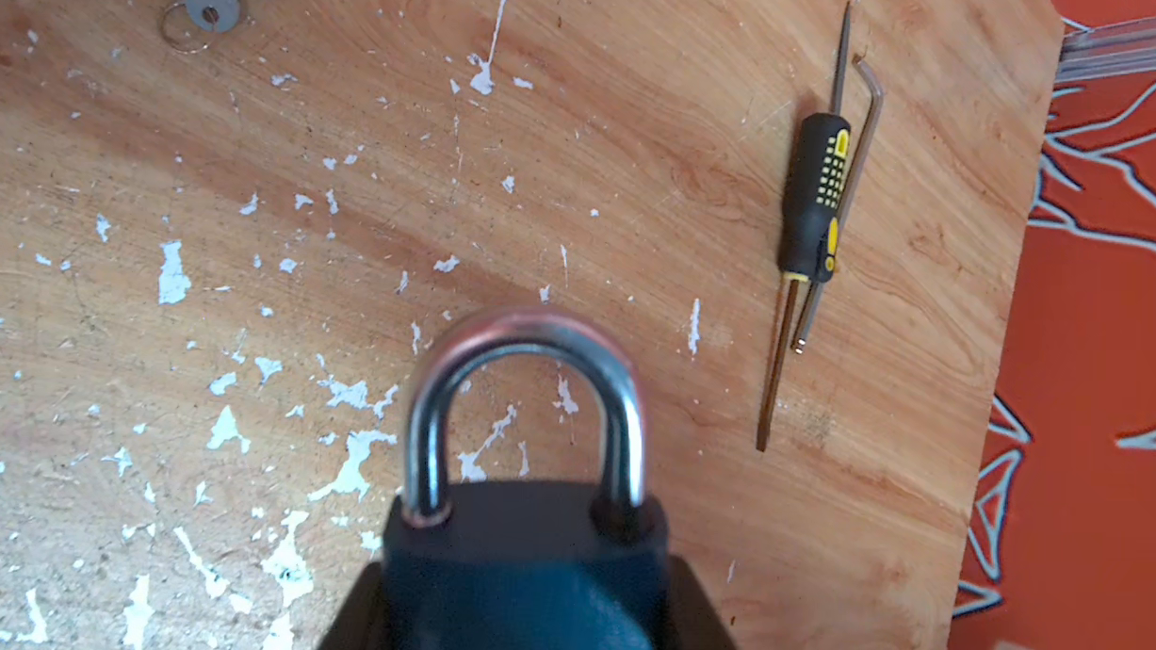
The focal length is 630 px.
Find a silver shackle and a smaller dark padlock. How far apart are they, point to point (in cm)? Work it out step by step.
Silver shackle: at (499, 333), depth ≈ 7.7 cm
Smaller dark padlock: at (525, 568), depth ≈ 7.6 cm
Offset in the image plane ≈ 2.6 cm
Depth offset = 7.7 − 7.6 = 0.1 cm
Straight-line distance = √(offset in the image plane² + depth offset²) = √(2.6² + 0.1²) = 2.6 cm
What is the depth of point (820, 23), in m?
0.41
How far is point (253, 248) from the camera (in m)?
0.23
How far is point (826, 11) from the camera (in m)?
0.41
